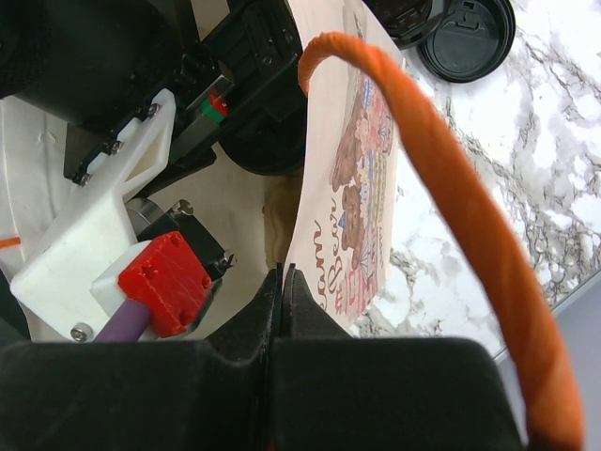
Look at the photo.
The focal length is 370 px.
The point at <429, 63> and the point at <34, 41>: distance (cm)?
36.3 cm or so.
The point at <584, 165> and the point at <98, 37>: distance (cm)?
52.1 cm or so.
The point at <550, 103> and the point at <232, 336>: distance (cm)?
48.8 cm or so.
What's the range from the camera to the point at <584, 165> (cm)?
About 44.2 cm.
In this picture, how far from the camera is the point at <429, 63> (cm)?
38.1 cm.
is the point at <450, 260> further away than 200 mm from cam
yes
